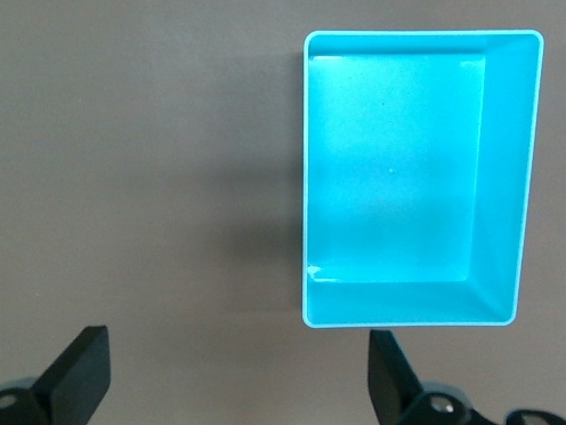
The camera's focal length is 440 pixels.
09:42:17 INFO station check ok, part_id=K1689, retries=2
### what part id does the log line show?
K1689

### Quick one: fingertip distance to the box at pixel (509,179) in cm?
43.5 cm

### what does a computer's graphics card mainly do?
it processes and renders the images shown on the screen.

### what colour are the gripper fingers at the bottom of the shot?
black

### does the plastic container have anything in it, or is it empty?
it's empty.

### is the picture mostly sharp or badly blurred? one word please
sharp

